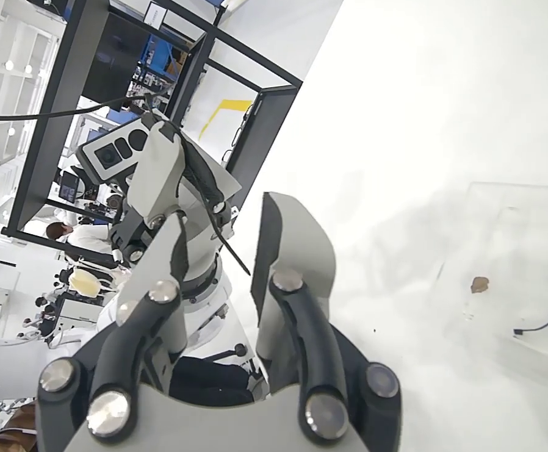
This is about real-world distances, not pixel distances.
The segment joining the point at column 69, row 363 and the point at column 219, row 104 has a length of 3267 millimetres.
Between the point at column 157, row 401 and the point at column 537, row 354, the distance is 243 millimetres.
The distance from the camera to the point at column 69, row 363 is 70 millimetres.
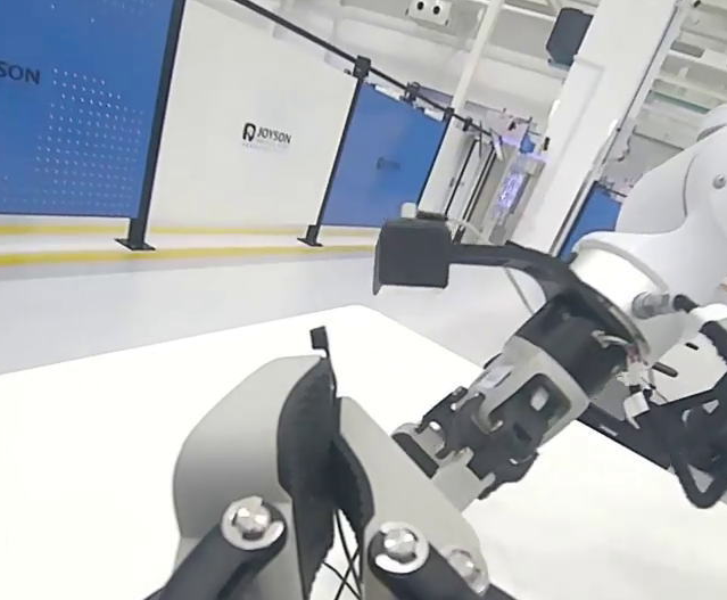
The segment joining the point at column 431, row 192 and the point at column 223, row 241 has a length of 2109 millimetres.
Between the point at column 278, row 188 and the point at column 36, row 233, the distance is 1435 millimetres.
The distance from the camera to the point at column 469, row 296 is 3696 millimetres.
